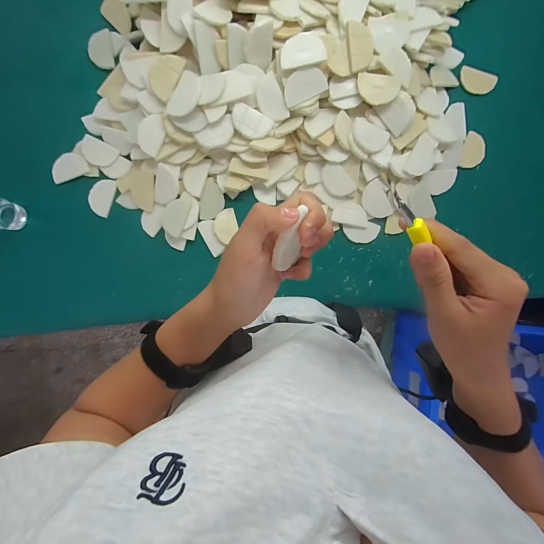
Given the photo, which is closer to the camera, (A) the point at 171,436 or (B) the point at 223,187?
(A) the point at 171,436

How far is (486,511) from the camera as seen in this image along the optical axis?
6.10 inches

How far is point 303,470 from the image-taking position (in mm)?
150

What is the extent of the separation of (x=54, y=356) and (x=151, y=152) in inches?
45.80

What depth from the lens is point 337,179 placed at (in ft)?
1.64

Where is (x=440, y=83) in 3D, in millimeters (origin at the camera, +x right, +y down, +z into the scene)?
(305, -342, 511)

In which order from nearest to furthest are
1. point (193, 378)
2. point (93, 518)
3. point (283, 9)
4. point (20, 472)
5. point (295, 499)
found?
point (93, 518), point (295, 499), point (20, 472), point (193, 378), point (283, 9)

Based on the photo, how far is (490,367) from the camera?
0.20 metres

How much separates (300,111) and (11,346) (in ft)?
4.87

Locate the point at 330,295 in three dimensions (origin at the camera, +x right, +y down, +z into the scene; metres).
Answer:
(0.107, 0.043, 0.515)

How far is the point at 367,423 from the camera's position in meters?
0.18

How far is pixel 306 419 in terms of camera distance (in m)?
0.17

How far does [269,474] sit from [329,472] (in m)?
0.04

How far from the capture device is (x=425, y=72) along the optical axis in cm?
50.2

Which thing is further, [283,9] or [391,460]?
[283,9]

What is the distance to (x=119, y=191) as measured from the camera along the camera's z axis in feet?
1.64

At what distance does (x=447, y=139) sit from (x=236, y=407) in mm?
537

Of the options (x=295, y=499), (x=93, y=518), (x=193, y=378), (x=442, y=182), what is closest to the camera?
(x=93, y=518)

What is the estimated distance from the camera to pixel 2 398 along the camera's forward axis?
1123 millimetres

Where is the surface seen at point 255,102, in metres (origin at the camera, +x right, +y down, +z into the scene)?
(-0.026, -0.267, 0.442)

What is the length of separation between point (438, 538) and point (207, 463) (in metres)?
0.13

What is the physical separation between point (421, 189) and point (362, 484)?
0.48 metres
